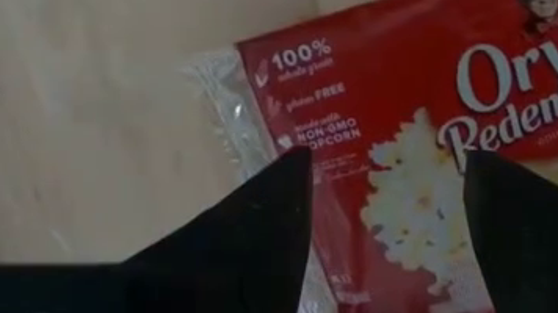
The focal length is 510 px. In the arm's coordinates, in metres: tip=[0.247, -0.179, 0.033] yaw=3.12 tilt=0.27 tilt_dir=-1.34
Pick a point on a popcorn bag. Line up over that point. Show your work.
Popcorn bag: pixel (552, 113)
Going straight down, the gripper lands at: (394, 141)
Offset right in the image ≈ 0.044 m
Offset up in the image ≈ 0.009 m
Image right, in the arm's axes = (cos(yaw), sin(yaw)) = (cos(3.12), sin(3.12)) = (-1.000, 0.022)
Image up, in the arm's axes = (-sin(yaw), cos(yaw)) = (-0.022, -1.000)
Move = offset right × image right + offset up × image up = 0.044 × (-1.000, 0.022) + 0.009 × (-0.022, -1.000) = (-0.044, -0.008) m
Goal = tip + move = (0.247, -0.179) + (-0.044, -0.008) = (0.203, -0.187) m
Distance to move = √((-0.044)² + (-0.008)²) = 0.045 m
Lined up to begin with (within 0.02 m)? 0.045 ≥ 0.02, so no
